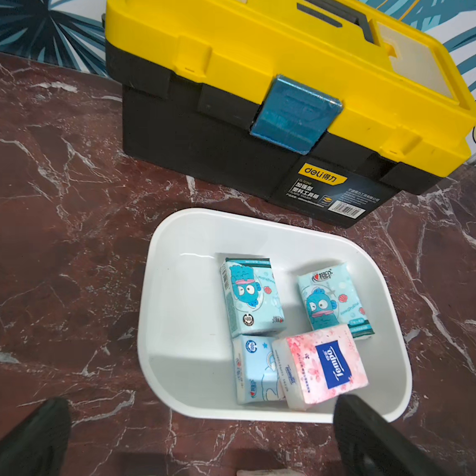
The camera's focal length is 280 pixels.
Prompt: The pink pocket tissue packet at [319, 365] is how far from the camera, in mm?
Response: 236

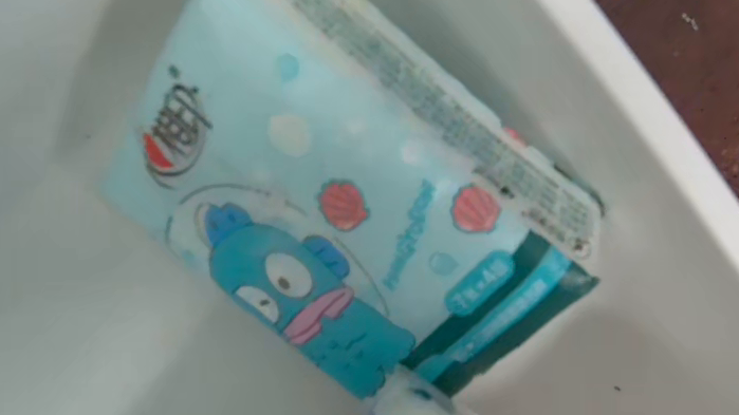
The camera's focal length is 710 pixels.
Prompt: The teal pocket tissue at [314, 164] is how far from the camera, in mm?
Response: 106

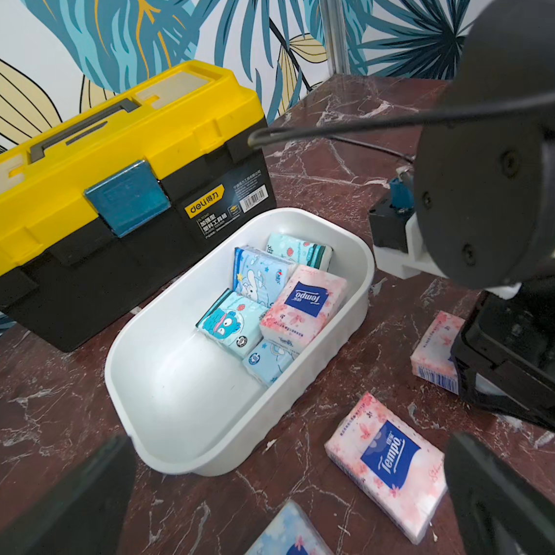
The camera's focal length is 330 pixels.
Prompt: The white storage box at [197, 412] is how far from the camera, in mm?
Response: 310

